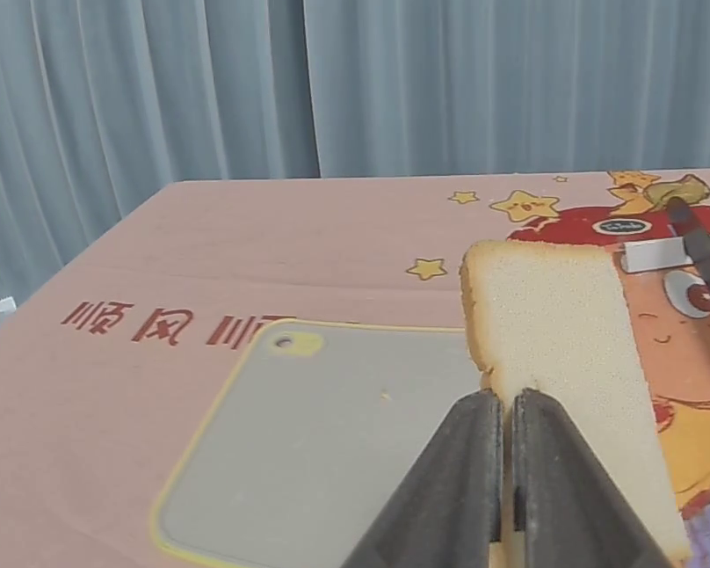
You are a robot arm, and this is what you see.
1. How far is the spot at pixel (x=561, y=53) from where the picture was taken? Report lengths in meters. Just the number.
0.893
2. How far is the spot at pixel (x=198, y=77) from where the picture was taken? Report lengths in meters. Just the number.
1.130
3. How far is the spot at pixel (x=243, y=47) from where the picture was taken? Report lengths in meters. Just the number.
1.054
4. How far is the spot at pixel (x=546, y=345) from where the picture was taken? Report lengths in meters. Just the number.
0.092
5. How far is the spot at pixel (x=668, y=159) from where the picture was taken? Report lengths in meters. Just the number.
0.994
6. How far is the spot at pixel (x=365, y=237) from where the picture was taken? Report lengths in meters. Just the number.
0.513
